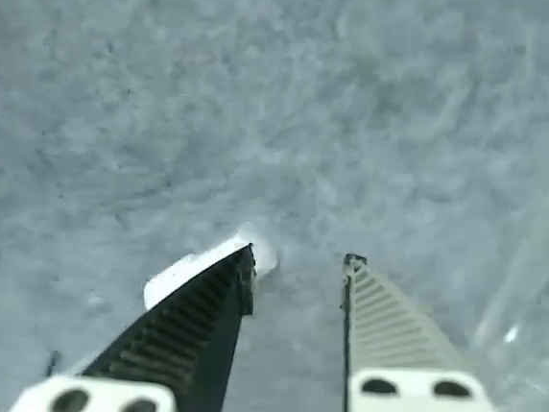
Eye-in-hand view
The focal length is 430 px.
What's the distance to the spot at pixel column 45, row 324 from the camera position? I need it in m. approx. 0.18 metres
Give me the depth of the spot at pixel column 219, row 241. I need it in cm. approx. 15 centimetres
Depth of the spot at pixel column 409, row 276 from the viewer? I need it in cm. approx. 14 centimetres
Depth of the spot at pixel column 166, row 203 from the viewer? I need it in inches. approx. 6 inches
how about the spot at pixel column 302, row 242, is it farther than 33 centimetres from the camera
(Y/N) N
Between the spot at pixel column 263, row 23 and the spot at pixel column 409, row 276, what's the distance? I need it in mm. approx. 91 millimetres
